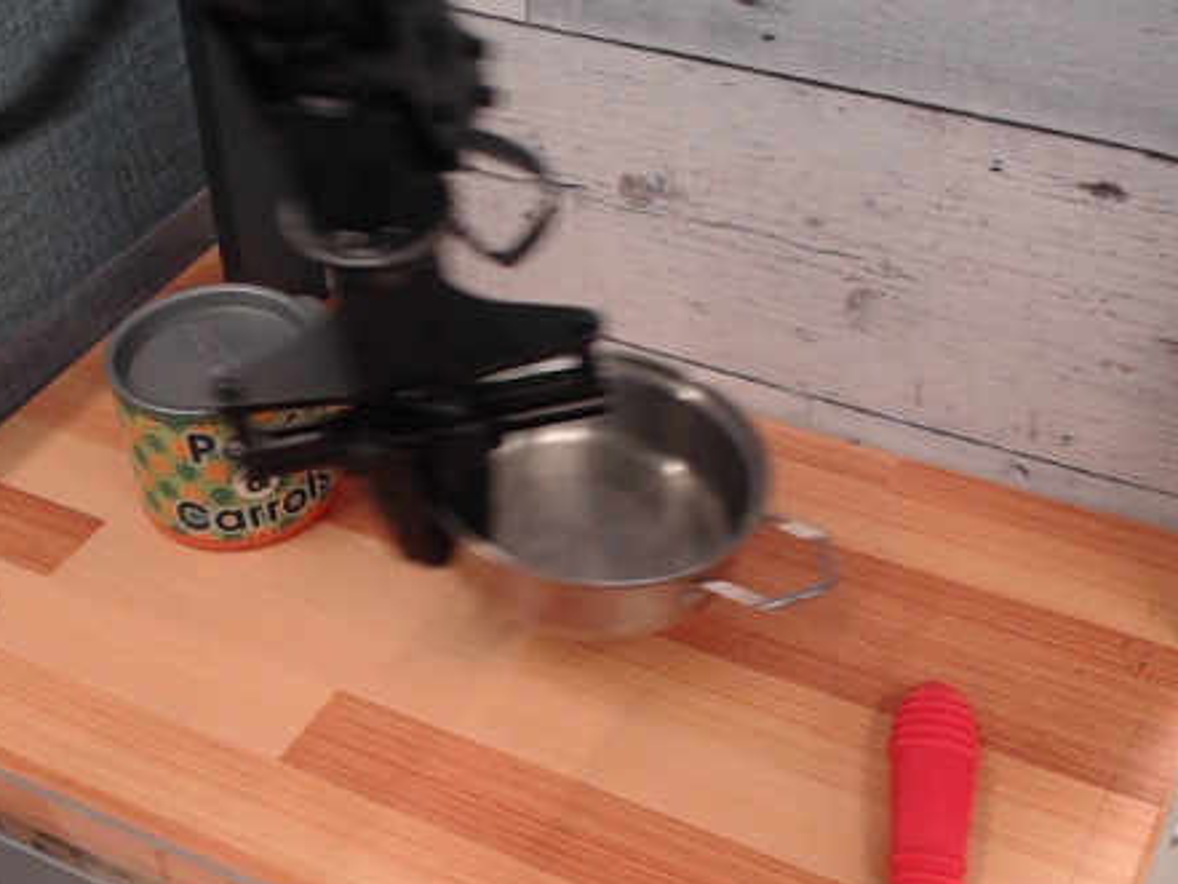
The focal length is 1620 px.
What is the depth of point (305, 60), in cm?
36.2
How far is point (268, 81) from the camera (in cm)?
36.4
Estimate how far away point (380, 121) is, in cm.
34.9
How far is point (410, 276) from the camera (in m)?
0.385
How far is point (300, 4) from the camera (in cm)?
30.0
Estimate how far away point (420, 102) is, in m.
0.347
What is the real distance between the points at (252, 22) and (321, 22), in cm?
1.6
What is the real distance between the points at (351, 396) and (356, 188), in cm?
6.1
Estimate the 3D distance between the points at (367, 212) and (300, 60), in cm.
3.6
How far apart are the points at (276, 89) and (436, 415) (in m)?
0.099
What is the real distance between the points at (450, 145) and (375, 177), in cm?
1.9
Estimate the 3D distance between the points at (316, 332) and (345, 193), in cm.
6.4
